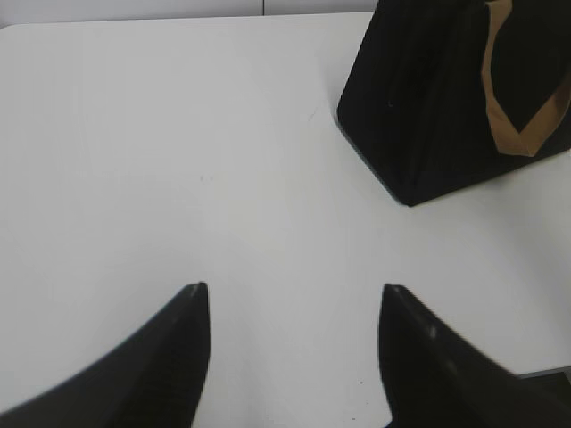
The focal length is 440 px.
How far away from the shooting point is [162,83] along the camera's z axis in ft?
1.791

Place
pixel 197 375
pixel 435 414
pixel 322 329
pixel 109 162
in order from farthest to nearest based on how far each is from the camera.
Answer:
pixel 109 162 > pixel 322 329 > pixel 197 375 > pixel 435 414

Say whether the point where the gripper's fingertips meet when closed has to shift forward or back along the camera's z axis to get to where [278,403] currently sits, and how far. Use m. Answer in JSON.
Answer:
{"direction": "forward", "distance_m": 0.190}

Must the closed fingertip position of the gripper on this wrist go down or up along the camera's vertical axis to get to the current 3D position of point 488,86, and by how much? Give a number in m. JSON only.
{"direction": "up", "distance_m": 0.123}

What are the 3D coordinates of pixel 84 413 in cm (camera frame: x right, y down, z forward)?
(-2.9, 3.0, 6.3)

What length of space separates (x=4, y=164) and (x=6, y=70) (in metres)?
0.171

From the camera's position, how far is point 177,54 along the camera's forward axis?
59.0 centimetres

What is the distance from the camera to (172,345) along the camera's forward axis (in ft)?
0.288

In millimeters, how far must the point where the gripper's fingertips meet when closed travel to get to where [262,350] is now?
230

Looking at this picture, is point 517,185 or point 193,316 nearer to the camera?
point 193,316

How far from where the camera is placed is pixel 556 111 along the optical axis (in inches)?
15.45

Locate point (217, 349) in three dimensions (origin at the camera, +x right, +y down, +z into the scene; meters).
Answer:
(-0.054, 0.112, 0.333)

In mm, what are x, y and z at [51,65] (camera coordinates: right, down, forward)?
(-297, -170, 553)

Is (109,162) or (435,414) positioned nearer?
(435,414)

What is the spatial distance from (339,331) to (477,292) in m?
0.129

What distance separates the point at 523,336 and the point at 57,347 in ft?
1.184

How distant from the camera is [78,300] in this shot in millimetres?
350

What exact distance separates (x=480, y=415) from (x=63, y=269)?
0.373 meters

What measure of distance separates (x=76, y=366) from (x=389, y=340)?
287 millimetres

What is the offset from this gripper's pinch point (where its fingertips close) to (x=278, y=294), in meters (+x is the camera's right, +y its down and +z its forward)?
(-0.010, 0.046, 0.246)

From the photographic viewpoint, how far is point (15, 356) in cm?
31.8

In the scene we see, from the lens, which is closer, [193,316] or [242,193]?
[193,316]

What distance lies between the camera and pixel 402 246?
0.407 metres

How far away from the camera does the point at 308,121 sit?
1.700 feet

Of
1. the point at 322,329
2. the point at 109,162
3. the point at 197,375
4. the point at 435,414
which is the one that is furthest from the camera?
the point at 109,162

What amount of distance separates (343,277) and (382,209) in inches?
3.66

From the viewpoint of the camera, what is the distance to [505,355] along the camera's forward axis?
346mm
